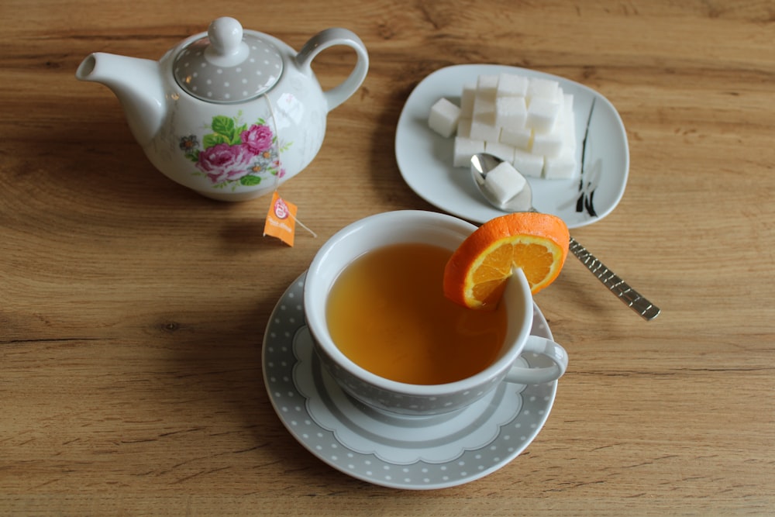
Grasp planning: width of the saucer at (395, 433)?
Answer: 143 mm
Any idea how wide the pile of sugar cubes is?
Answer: 75 mm
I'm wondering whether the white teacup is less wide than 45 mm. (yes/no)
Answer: no
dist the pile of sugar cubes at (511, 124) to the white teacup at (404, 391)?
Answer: 243 mm
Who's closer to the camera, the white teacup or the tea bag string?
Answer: the white teacup
